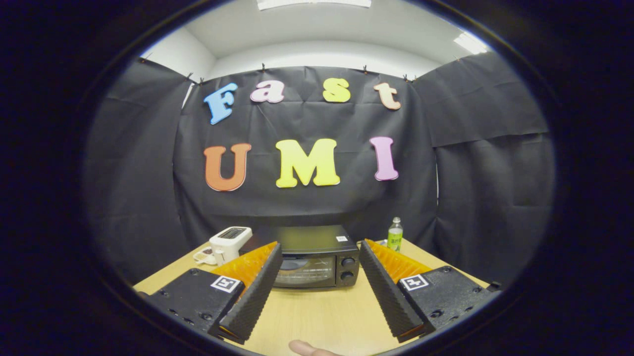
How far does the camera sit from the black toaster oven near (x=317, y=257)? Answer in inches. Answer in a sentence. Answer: The black toaster oven near (x=317, y=257) is at a depth of 14.7 inches.
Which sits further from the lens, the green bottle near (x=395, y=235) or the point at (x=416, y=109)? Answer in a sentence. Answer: Of the point at (x=416, y=109) and the green bottle near (x=395, y=235), the one farther from the camera is the point at (x=416, y=109).
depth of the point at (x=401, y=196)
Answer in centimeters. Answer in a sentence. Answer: Looking through the camera, the point at (x=401, y=196) is about 93.7 centimeters away.
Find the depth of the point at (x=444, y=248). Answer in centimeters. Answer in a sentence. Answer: The point at (x=444, y=248) is at a depth of 80.9 centimeters.
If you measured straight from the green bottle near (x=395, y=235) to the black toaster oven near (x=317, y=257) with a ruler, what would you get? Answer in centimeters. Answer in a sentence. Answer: The direct distance between the green bottle near (x=395, y=235) and the black toaster oven near (x=317, y=257) works out to 35.0 centimeters.
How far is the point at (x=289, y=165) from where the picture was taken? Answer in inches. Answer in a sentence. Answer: The distance from the camera to the point at (x=289, y=165) is 35.3 inches.
